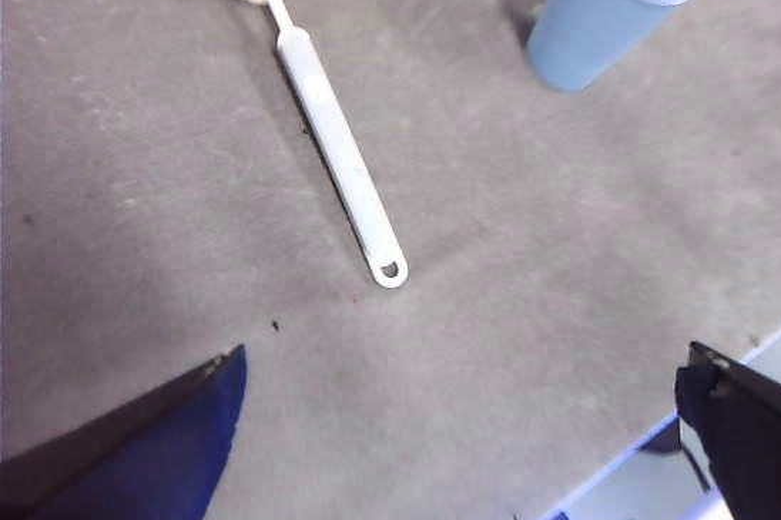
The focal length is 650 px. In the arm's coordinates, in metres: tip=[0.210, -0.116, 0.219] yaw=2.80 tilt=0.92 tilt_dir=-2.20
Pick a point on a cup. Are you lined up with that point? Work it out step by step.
Cup: at (606, 0)
Going straight down, the gripper lands at: (310, 512)
Error right in the picture ~ 0.135 m
Error up in the picture ~ 0.290 m
Picture right, in the arm's axes = (cos(yaw), sin(yaw)) = (cos(2.80), sin(2.80)) = (-0.942, 0.335)
Picture up, in the arm's axes = (-sin(yaw), cos(yaw)) = (-0.335, -0.942)
Move = error right * picture right + error up * picture up = 0.135 * (-0.942, 0.335) + 0.290 * (-0.335, -0.942) = (-0.224, -0.228) m
Goal = tip + move = (0.210, -0.116) + (-0.224, -0.228) = (-0.014, -0.344) m
Length of the move = sqrt((-0.224)**2 + (-0.228)**2) = 0.320 m
Lined up (within 0.02 m)? 0.320 >= 0.02, so no
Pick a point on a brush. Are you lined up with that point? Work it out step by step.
Brush: at (325, 128)
Going straight down, the gripper lands at: (310, 512)
Error right in the picture ~ -0.018 m, after correcting for the viewing angle (in raw pixels, the point is right of the landing spot)
Error up in the picture ~ 0.203 m
Picture right, in the arm's axes = (cos(yaw), sin(yaw)) = (cos(2.80), sin(2.80)) = (-0.942, 0.335)
Picture up, in the arm's axes = (-sin(yaw), cos(yaw)) = (-0.335, -0.942)
Move = error right * picture right + error up * picture up = -0.018 * (-0.942, 0.335) + 0.203 * (-0.335, -0.942) = (-0.051, -0.197) m
Goal = tip + move = (0.210, -0.116) + (-0.051, -0.197) = (0.159, -0.313) m
Length of the move = sqrt((-0.051)**2 + (-0.197)**2) = 0.203 m
Lined up (within 0.02 m)? 0.203 >= 0.02, so no
